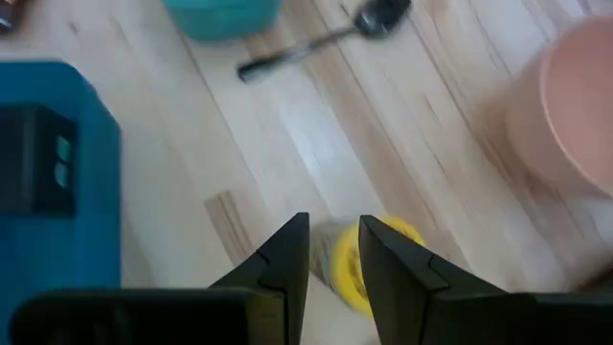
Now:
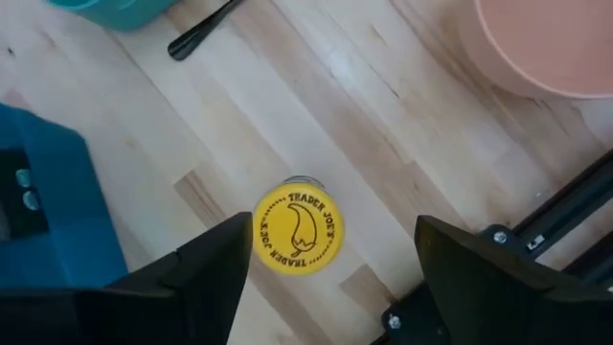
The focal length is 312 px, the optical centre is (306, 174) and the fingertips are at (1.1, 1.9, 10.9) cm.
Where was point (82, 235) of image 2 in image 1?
[98, 232]
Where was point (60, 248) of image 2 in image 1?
[80, 238]
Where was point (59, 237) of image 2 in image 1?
[81, 226]
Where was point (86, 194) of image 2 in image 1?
[109, 189]
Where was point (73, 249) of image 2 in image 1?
[88, 245]
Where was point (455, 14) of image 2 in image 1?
[501, 103]
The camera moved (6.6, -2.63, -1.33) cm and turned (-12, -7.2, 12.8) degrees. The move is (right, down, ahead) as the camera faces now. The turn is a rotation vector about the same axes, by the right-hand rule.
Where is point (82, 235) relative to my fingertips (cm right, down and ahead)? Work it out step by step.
In image 1: (98, 232)
Lens distortion: small
Without the rotation = (98, 232) rotated by (12, 7.2, -12.8) degrees = (164, 201)
Shift in x = 164 - 82 = 82 px
Pixels from centre = 164 - 306 = -142 px
Depth = (focal length * move right - pixels from centre * move ahead) / shift = (312 * 6.6 - (-142) * (-1.33)) / 82 = (2059.2 - 188.86) / 82 = 1870.34 / 82 = 22.8 cm
Right of the camera = (x - centre x) * depth / focal length = (82 - 306) * 22.8 / 312 = -16.4 cm
Down from the camera = (y - centre y) * depth / focal length = (235 - 174) * 22.8 / 312 = 4.5 cm
From the fingertips = (right, down, depth) - fingertips = (-16.4, 4.5, 22.8) - (1.1, 1.9, 10.9) = (-17.5, 2.6, 11.9) cm
Between the fingers? no
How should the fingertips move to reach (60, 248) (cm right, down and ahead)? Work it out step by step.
In image 1: (80, 238)
Lens distortion: small
Without the rotation = (80, 238) rotated by (12, 7.2, -12.8) degrees = (151, 209)
Shift in x = 151 - 60 = 91 px
Pixels from centre = 151 - 306 = -155 px
Depth = (focal length * move right - pixels from centre * move ahead) / shift = (312 * 6.6 - (-155) * (-1.33)) / 91 = (2059.2 - 206.15) / 91 = 1853.05 / 91 = 20.4 cm
Right of the camera ≈ -16.3 cm
Down from the camera ≈ 4.9 cm
From the fingertips = (right, down, depth) - fingertips = (-16.3, 4.9, 20.4) - (1.1, 1.9, 10.9) = (-17.4, 3.0, 9.5) cm
Between the fingers? no
